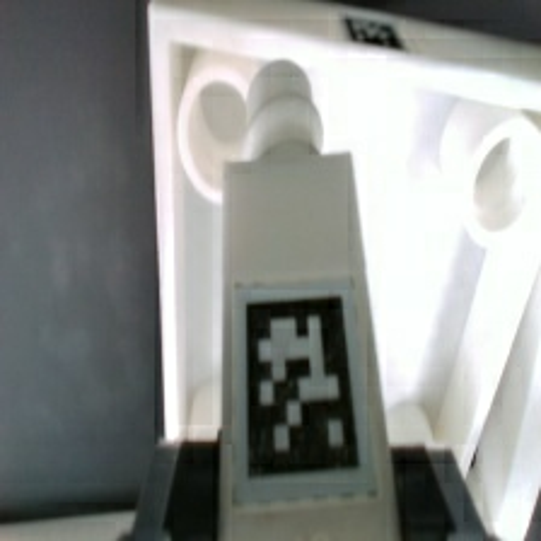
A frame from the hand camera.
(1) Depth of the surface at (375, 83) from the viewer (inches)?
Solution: About 6.7 in.
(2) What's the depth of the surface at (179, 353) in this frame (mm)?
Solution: About 193 mm.
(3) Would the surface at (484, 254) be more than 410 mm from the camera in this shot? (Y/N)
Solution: N.
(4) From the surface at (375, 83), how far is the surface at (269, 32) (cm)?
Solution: About 5.7 cm.
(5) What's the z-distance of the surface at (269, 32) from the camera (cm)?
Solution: About 13.7 cm.
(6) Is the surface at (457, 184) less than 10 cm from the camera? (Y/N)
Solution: N.
